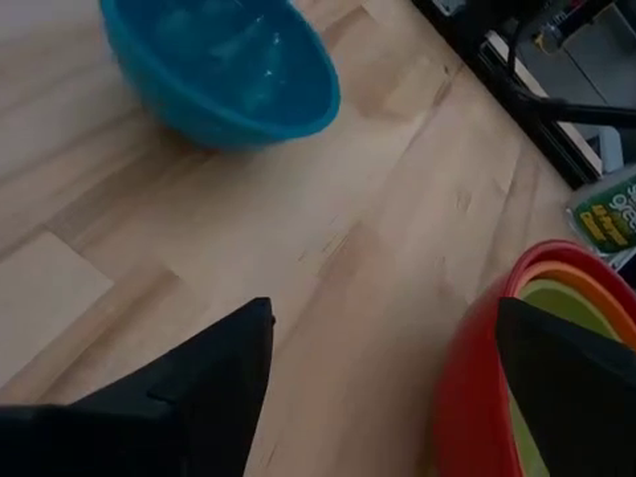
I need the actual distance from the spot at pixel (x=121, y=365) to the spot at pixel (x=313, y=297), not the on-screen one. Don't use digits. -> twelve centimetres
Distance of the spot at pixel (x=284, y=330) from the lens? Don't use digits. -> twenty-eight centimetres
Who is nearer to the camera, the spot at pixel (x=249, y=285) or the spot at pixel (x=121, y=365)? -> the spot at pixel (x=121, y=365)
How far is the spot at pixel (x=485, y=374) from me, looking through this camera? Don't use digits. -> twenty-two centimetres
